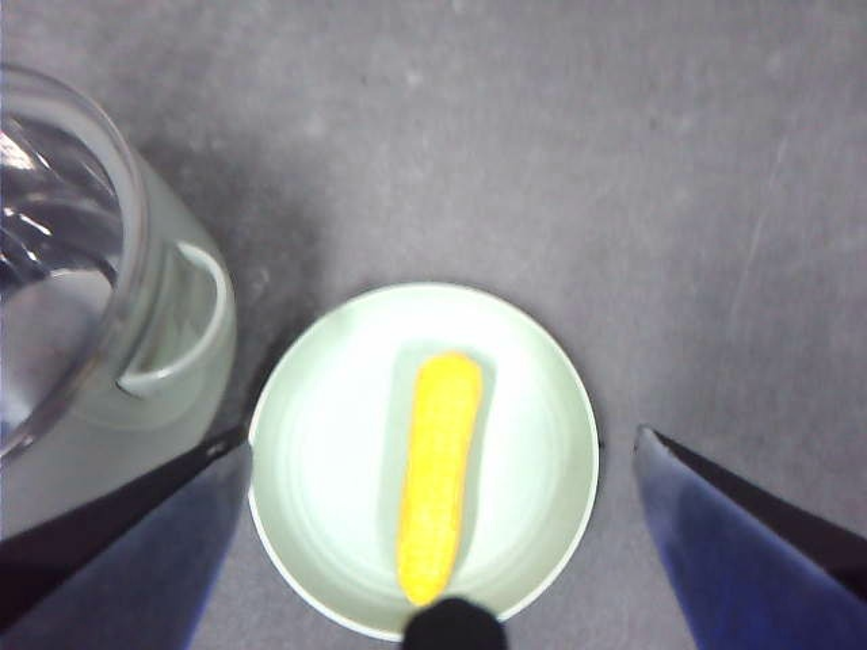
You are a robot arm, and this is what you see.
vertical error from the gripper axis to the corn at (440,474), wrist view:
12 cm down
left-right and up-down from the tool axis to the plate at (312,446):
8 cm left, then 13 cm down
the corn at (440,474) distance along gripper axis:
16 cm
